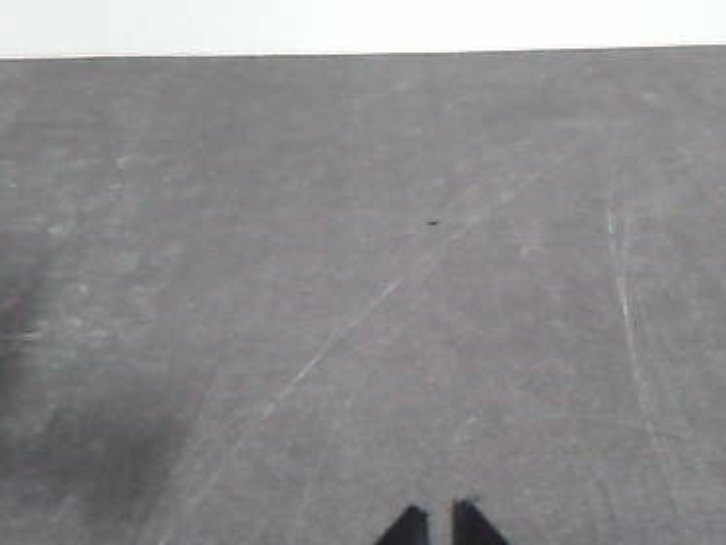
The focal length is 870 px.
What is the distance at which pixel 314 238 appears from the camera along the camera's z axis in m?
0.441

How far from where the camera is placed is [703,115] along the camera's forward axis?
0.579 meters

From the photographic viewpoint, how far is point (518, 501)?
28.3 cm

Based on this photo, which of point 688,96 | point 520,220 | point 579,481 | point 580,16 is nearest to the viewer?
point 579,481

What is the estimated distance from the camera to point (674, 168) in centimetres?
50.6

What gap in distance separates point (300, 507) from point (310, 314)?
0.372 feet

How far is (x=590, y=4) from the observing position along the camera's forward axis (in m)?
0.679

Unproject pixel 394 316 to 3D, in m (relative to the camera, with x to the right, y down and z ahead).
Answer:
(0.013, 0.019, 0.379)

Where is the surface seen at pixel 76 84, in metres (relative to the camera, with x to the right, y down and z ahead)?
(-0.197, -0.129, 0.639)

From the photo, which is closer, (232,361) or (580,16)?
(232,361)

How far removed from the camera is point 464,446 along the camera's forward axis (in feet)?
1.007

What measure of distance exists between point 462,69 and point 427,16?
0.052 m

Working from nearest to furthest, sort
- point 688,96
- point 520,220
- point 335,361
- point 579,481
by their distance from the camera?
point 579,481 < point 335,361 < point 520,220 < point 688,96

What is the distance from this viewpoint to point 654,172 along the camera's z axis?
1.652 feet

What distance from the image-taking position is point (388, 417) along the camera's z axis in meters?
0.321

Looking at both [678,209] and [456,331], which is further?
[678,209]

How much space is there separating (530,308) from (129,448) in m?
0.176

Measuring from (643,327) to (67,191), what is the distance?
1.018 ft

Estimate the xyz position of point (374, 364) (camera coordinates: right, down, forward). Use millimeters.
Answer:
(5, 37, 350)

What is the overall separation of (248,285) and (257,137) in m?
0.175

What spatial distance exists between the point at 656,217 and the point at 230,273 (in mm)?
222

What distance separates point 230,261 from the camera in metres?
0.422

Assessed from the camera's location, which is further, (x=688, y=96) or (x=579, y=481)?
(x=688, y=96)
